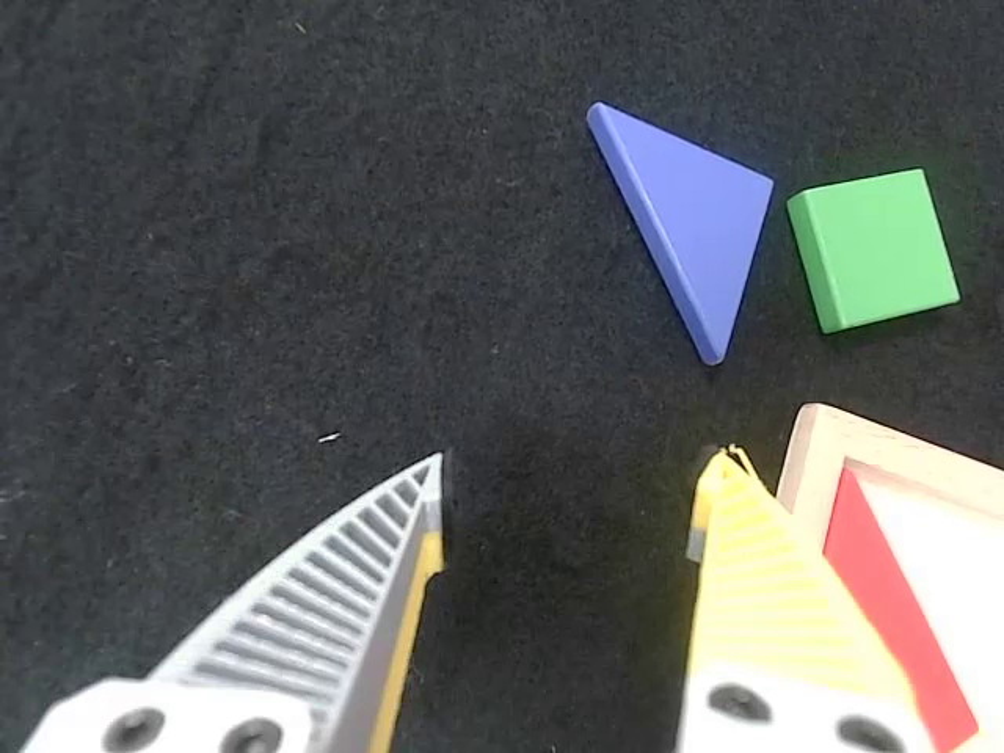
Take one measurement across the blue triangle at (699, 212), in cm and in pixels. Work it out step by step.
Physical size ≈ 3.5 cm
Edges: (644, 240), (769, 179)
Size in pixels = sqrt((769 - 644)^2 + (240 - 179)^2) = 139 px
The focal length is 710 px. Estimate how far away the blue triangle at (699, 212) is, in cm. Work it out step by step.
Depth = focal length * physical size / size in pixels = 710 * 3.5 / 139 = 17.9 cm
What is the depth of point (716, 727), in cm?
7.2
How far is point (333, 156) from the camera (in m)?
0.158
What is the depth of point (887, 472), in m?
0.172
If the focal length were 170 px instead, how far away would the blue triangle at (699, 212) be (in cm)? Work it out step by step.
Depth = focal length * physical size / size in pixels = 170 * 3.5 / 139 = 4.3 cm
